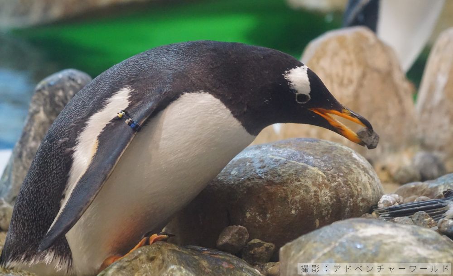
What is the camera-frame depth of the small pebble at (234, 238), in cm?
462.5
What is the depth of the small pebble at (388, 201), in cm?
471.2
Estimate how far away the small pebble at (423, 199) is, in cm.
470.6
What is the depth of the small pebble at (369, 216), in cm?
465.9
